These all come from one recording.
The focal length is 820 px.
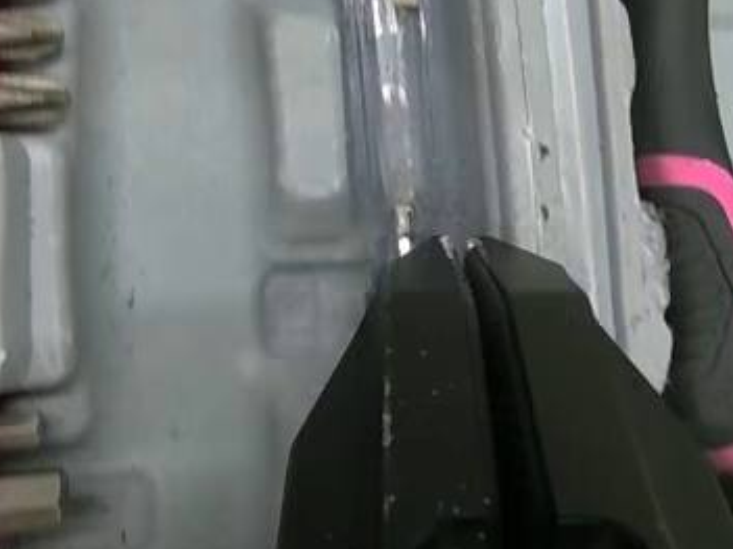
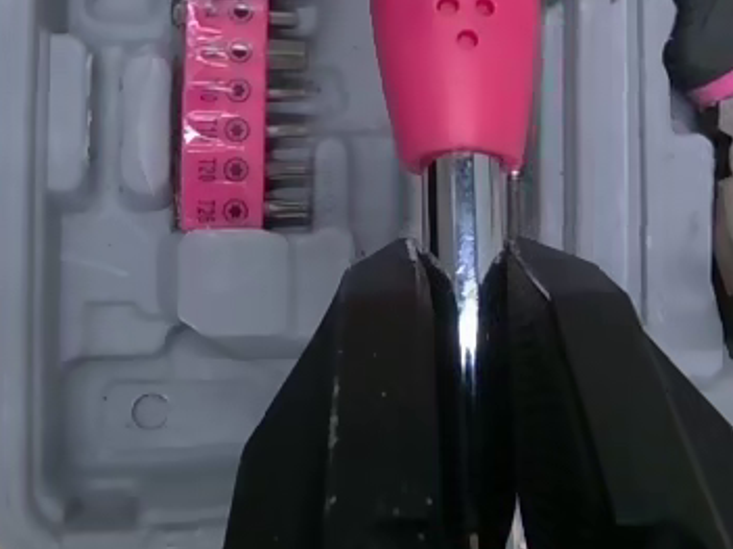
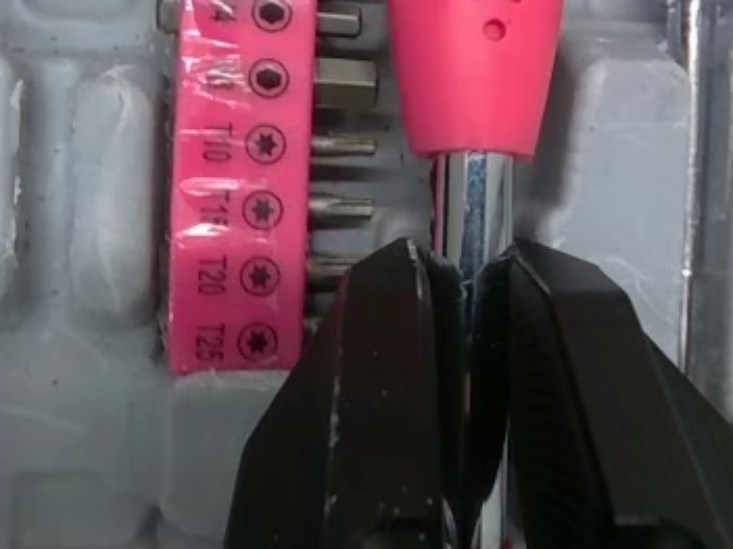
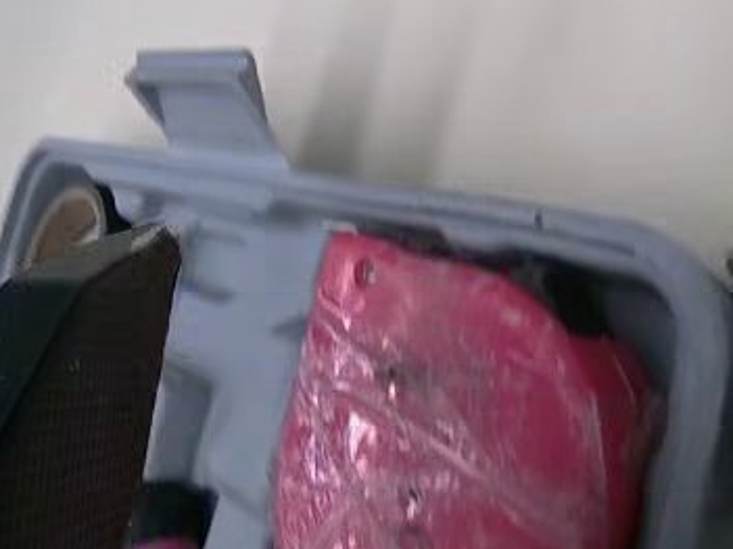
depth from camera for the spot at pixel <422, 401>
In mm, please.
roughly 109 mm

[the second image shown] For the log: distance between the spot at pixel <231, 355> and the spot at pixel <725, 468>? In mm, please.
roughly 113 mm

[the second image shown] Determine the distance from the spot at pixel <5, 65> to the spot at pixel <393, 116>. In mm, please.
roughly 85 mm

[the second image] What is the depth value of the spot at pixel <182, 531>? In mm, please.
roughly 152 mm

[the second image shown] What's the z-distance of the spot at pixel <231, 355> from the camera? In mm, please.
roughly 162 mm

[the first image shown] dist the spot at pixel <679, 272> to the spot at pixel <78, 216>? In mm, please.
roughly 79 mm

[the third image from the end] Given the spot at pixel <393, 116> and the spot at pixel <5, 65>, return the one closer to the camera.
the spot at pixel <393, 116>

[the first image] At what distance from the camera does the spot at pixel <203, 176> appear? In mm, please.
roughly 103 mm

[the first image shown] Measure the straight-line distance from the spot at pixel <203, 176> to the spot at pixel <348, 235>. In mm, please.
roughly 20 mm

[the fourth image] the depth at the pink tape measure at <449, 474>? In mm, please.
roughly 104 mm

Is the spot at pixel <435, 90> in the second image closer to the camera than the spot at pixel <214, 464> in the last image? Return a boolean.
true

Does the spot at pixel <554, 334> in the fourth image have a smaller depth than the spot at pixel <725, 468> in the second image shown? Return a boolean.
false

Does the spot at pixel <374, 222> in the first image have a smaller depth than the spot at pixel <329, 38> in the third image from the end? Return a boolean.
true

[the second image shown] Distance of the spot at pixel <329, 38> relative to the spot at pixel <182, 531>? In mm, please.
roughly 97 mm

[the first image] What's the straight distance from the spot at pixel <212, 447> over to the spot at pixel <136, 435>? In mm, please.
roughly 9 mm

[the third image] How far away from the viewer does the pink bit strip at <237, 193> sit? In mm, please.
roughly 94 mm

